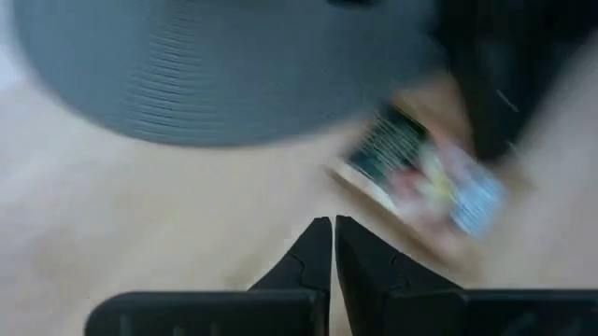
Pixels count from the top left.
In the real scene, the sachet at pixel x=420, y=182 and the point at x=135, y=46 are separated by 19.4 centimetres, point to point.
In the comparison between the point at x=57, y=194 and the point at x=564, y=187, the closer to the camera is the point at x=564, y=187.
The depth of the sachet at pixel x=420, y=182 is 15.2 centimetres.
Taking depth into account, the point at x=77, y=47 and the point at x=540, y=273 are 29.5 centimetres apart.
